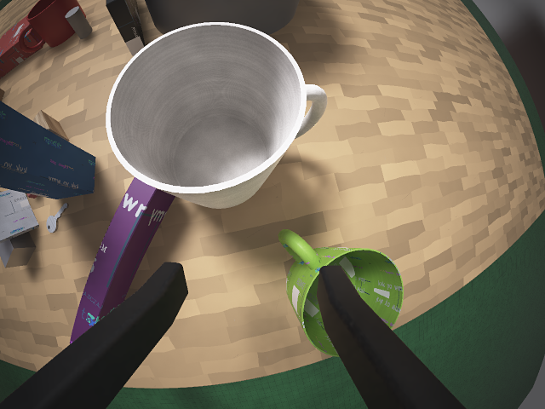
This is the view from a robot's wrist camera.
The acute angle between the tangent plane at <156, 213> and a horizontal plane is 90 degrees.
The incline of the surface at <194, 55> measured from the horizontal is 89 degrees.
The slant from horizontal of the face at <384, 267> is 87 degrees.
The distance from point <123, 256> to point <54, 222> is 131 millimetres.
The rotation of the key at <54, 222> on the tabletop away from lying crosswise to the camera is 50 degrees.
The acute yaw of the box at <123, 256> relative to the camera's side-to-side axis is 61 degrees.
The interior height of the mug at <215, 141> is 109 millimetres.
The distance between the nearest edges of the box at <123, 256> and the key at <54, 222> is 86 millimetres.
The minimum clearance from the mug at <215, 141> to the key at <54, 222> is 130 millimetres.
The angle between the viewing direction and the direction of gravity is 10 degrees.
